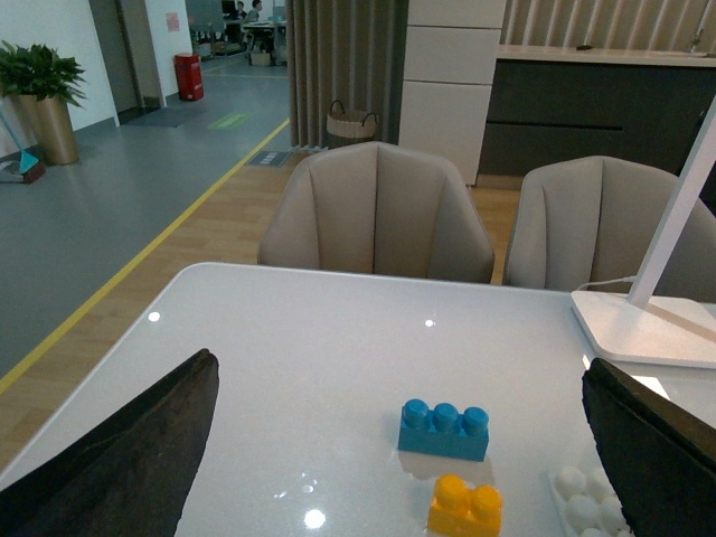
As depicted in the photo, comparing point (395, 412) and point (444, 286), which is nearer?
point (395, 412)

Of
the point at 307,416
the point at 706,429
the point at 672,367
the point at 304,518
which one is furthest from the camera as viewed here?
the point at 672,367

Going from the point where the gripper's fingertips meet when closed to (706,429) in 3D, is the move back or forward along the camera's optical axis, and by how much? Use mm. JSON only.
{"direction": "back", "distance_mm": 27}

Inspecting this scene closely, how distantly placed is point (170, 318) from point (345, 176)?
42.9 centimetres

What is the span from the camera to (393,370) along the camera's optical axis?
0.629 metres

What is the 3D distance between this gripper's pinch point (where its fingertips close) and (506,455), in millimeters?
463

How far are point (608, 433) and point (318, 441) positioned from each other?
0.469 meters

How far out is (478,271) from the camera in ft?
2.898

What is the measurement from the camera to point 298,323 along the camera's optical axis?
2.381 feet

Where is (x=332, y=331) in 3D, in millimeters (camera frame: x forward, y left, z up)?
(710, 39, -90)

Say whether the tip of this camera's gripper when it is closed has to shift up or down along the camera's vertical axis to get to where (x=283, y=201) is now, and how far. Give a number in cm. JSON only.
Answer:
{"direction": "up", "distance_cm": 16.9}

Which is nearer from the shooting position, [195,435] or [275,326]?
[195,435]

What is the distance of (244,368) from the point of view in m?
0.628

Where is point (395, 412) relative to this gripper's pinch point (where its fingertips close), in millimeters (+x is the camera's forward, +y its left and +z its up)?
(457, -39, -151)

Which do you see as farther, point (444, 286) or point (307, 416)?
point (444, 286)

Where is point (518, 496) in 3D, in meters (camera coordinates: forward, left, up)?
(0.454, -0.165, -0.227)

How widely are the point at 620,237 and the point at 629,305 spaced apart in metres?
0.205

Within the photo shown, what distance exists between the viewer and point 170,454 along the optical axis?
0.079 meters

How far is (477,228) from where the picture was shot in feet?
2.890

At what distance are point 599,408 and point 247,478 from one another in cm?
45.9

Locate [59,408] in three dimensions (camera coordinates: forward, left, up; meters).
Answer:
(0.551, 0.371, -0.167)

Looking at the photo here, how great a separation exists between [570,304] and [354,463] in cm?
50.9

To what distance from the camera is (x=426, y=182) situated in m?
0.898

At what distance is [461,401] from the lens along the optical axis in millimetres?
578

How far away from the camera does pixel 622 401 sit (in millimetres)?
85

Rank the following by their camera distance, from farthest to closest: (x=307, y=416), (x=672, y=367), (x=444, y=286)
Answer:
(x=444, y=286)
(x=672, y=367)
(x=307, y=416)

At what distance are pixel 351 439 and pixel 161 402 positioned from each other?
47.6 cm
